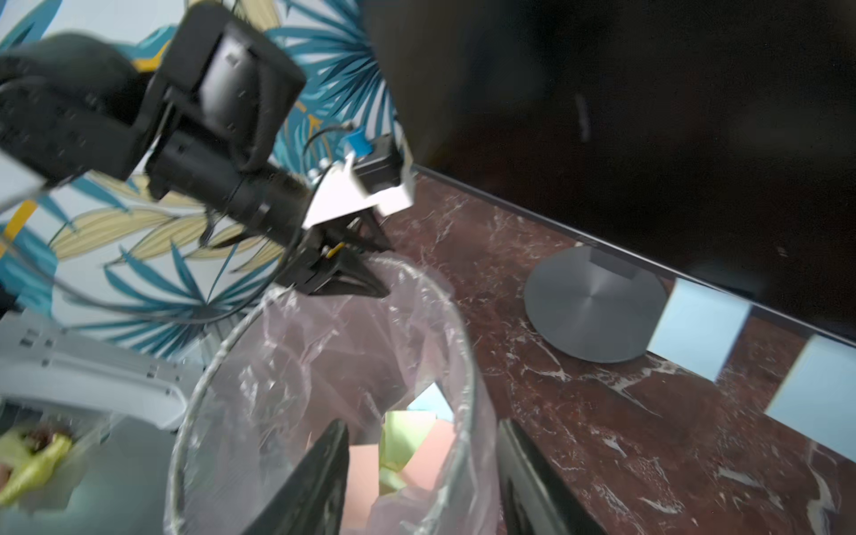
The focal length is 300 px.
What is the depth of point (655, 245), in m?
0.284
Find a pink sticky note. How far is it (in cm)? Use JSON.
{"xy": [420, 472], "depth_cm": 30.0}
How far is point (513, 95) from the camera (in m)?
0.287
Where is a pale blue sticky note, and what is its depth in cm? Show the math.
Location: (702, 318)
Opposite edges: (682, 366), (715, 290)
Apparent span = sqrt((715 - 682)**2 + (366 - 290)**2) = 83 px
Actual span ~ 7.1 cm
Distance from the camera = focal length * actual span / apparent span = 300 * 7.1 / 83 = 25.7 cm
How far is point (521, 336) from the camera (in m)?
0.481
